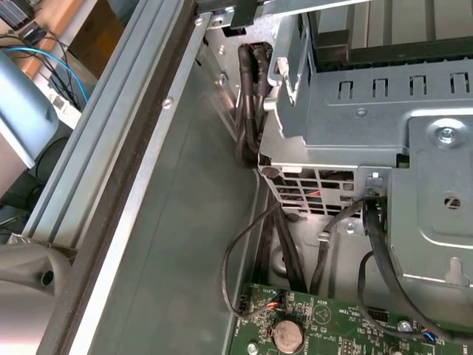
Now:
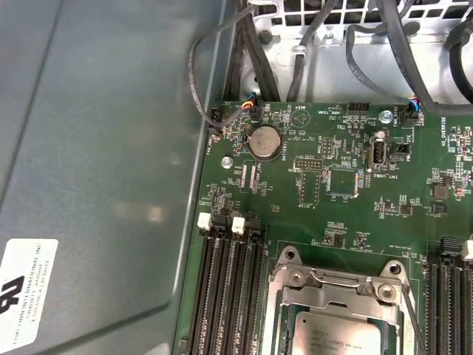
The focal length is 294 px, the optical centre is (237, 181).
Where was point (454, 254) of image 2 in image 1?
out of view
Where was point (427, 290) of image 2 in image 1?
out of view
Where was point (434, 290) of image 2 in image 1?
out of view
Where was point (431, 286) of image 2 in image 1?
out of view
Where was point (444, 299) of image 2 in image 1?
out of view
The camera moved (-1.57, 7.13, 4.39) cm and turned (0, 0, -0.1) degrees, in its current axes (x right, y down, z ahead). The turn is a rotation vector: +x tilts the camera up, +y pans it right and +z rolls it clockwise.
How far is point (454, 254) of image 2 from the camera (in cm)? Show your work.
Match in image 1: out of view, so can't triangulate
Depth by eye ≈ 12.8 cm
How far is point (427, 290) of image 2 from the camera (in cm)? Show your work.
Match in image 1: out of view, so can't triangulate
Depth by eye ≈ 12.9 cm
